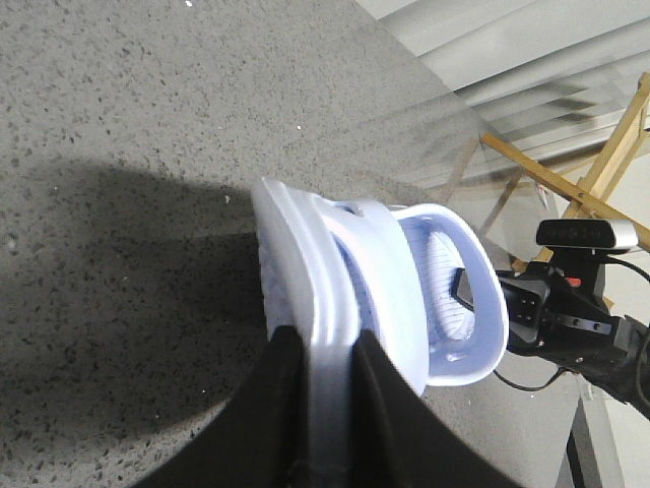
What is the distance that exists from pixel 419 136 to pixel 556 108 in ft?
1.82

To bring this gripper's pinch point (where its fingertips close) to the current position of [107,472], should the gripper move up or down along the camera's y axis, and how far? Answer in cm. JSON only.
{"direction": "down", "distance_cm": 5.5}

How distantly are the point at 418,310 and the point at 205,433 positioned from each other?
0.11m

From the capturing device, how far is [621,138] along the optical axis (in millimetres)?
805

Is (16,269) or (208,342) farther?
(208,342)

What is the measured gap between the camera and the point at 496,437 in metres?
0.62

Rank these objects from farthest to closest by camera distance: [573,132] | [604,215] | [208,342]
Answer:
[573,132] > [604,215] > [208,342]

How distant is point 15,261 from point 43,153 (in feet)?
0.14

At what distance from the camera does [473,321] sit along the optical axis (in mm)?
331

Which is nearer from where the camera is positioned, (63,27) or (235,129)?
(63,27)

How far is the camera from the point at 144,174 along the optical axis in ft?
0.73

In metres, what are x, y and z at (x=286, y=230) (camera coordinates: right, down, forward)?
(-0.009, 0.002, 0.121)

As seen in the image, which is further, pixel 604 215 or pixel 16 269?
pixel 604 215

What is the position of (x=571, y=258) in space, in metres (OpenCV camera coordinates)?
(0.196, 0.028, 0.402)

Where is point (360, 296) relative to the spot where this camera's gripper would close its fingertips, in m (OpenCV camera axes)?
(0.010, -0.012, 0.030)

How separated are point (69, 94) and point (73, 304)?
8.2cm

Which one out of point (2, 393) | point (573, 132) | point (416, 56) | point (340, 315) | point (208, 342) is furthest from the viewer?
point (573, 132)

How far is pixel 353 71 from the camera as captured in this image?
18.38 inches

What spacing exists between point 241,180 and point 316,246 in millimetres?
175

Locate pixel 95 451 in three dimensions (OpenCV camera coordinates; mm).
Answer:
(-80, 80, 177)

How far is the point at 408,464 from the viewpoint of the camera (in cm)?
6.6

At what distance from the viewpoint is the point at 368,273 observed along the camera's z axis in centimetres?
14.8

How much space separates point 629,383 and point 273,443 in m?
0.45

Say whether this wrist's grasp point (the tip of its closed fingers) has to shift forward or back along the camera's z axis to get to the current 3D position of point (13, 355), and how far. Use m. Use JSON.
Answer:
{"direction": "forward", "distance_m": 0.044}

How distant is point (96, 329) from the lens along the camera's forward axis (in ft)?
0.61

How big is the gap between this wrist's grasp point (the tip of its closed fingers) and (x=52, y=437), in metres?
0.11

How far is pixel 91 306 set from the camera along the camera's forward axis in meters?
0.19
